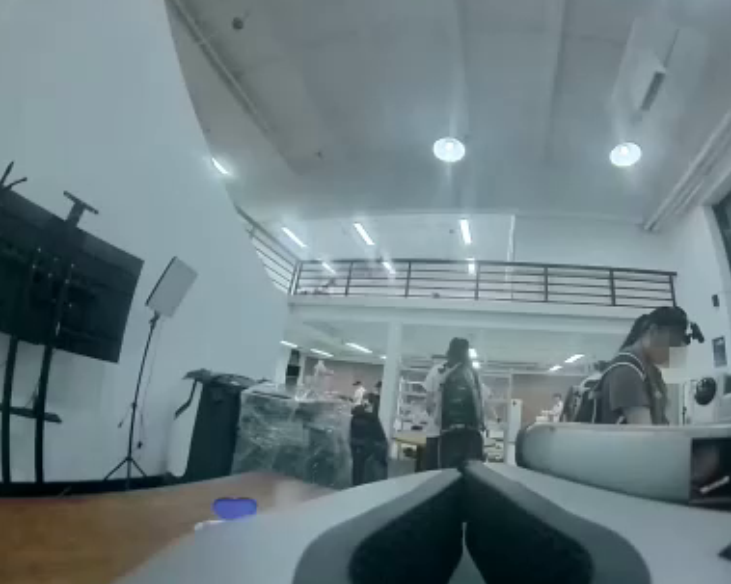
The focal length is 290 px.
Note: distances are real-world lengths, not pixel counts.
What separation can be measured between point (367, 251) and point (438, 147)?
14.565 ft

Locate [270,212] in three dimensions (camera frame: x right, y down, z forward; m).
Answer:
(-2.521, -2.070, 7.935)

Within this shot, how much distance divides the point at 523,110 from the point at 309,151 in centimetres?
430.1

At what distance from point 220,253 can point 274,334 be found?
1276mm

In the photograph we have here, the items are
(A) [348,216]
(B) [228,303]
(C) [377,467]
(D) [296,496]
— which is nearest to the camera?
(D) [296,496]

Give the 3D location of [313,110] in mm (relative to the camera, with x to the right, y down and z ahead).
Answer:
(-1128, -3400, 5355)

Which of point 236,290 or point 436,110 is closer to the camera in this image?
point 236,290

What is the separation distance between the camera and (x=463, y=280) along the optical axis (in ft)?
17.559

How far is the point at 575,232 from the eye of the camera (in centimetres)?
497.8

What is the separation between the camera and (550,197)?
504.8 cm

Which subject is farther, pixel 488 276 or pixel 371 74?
pixel 488 276

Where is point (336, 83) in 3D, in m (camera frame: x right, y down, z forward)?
(-0.685, -3.586, 4.750)

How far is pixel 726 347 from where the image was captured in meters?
2.126

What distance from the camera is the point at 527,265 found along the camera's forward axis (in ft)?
16.228

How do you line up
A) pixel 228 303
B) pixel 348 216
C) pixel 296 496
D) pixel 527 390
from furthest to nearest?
pixel 348 216 > pixel 527 390 > pixel 228 303 > pixel 296 496

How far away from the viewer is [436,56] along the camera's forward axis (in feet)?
12.520

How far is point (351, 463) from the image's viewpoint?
1.958 m

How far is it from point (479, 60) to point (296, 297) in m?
5.117

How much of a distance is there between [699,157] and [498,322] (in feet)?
14.000

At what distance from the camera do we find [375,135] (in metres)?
5.457

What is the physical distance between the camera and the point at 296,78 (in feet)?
15.811

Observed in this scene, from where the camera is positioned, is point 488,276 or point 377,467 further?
point 488,276

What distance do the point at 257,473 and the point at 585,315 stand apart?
16.459 feet
